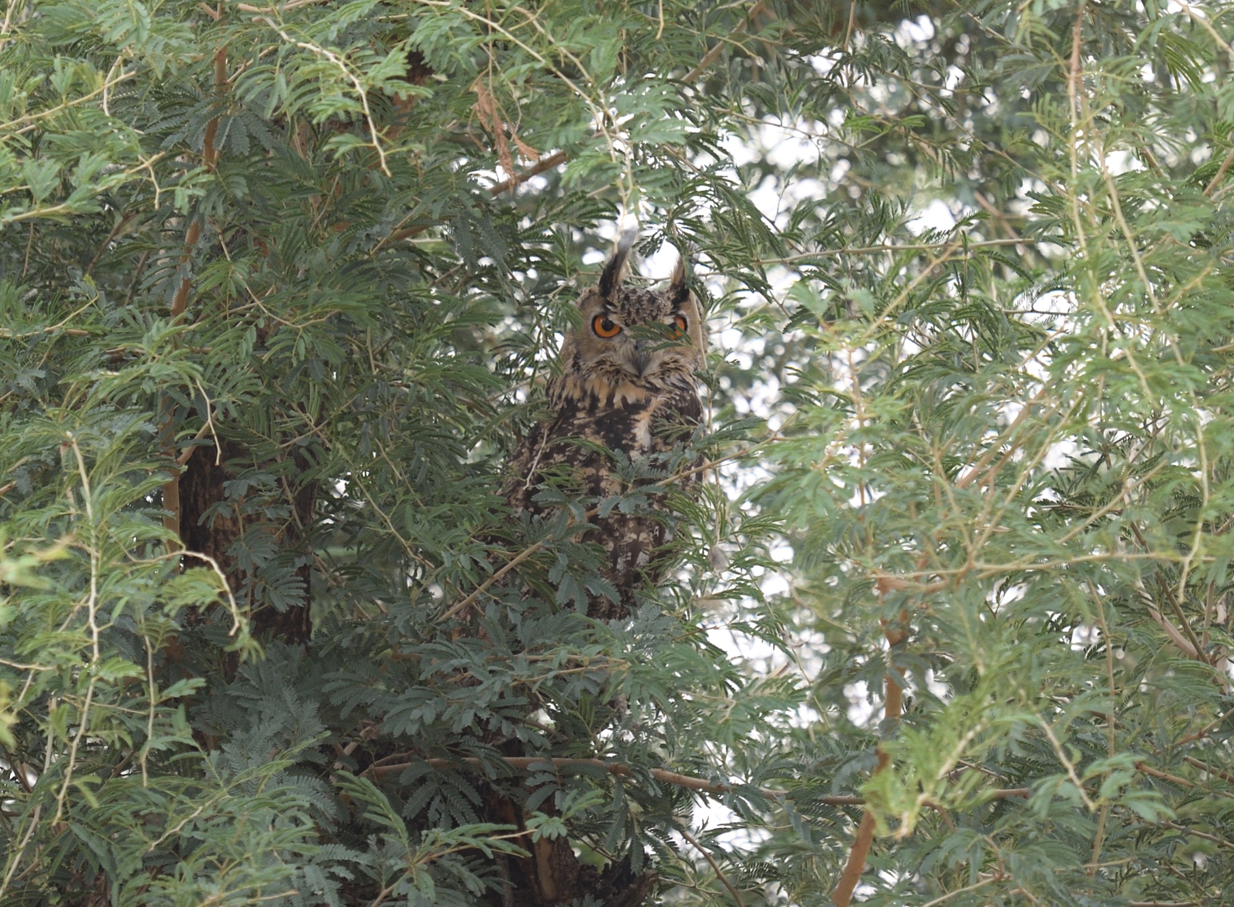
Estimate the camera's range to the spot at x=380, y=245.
1.94 metres
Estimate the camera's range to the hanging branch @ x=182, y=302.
1.91 metres
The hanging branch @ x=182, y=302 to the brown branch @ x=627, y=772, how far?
0.65 metres
